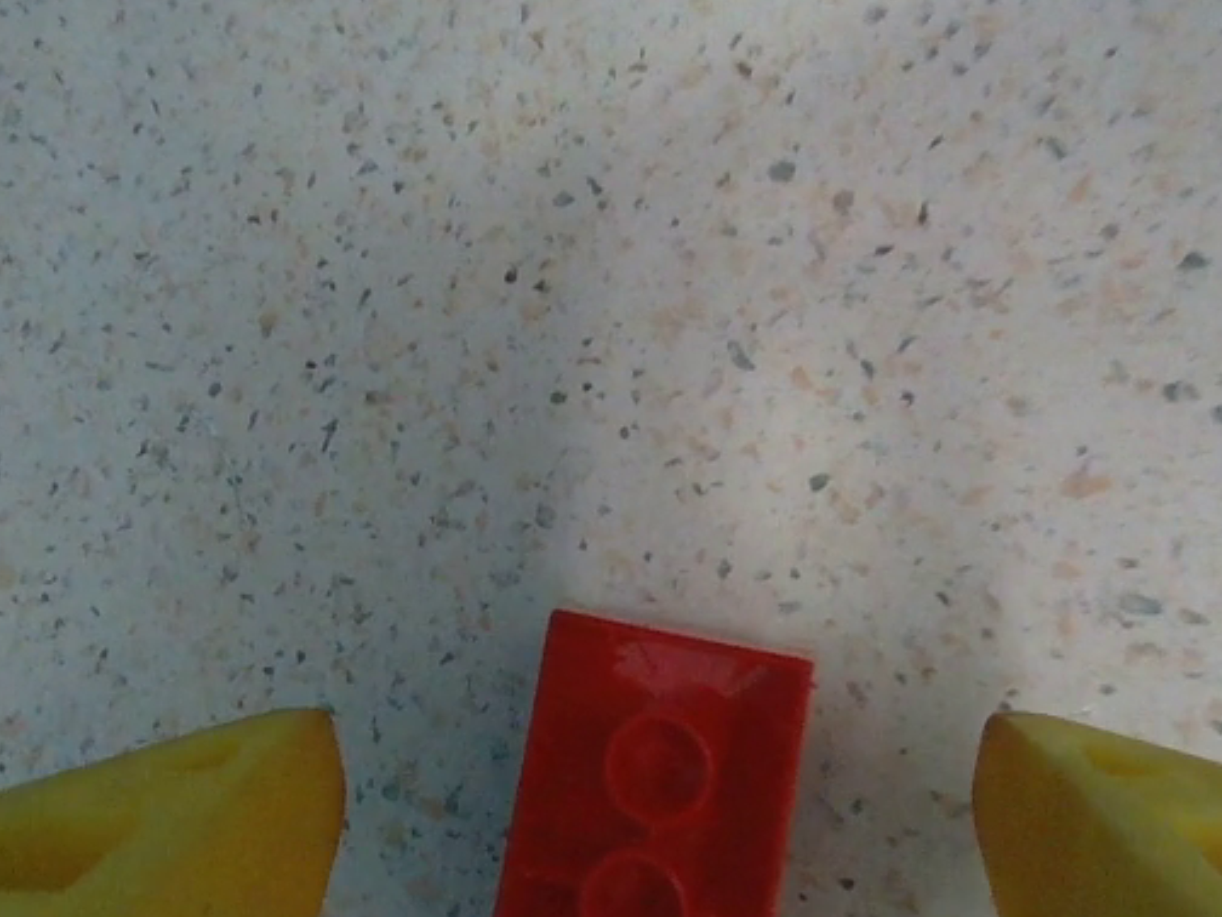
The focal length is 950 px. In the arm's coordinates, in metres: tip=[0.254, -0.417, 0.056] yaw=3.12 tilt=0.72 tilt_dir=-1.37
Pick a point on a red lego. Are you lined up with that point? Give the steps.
Red lego: pixel (646, 833)
Going straight down, the gripper lands at: (682, 745)
Gap right in the image ≈ -0.005 m
Gap up in the image ≈ -0.010 m
Image right, in the arm's axes = (cos(yaw), sin(yaw)) = (cos(3.12), sin(3.12)) = (-1.000, 0.022)
Image up, in the arm's axes = (-sin(yaw), cos(yaw)) = (-0.022, -1.000)
Move = gap right × image right + gap up × image up = -0.005 × (-1.000, 0.022) + (-0.010) × (-0.022, -1.000) = (0.005, 0.010) m
Target = tip + move = (0.254, -0.417) + (0.005, 0.010) = (0.259, -0.407) m
Distance to move = √(0.005² + 0.010²) = 0.011 m
Lined up (within 0.02 m)? 0.011 < 0.02, so yes
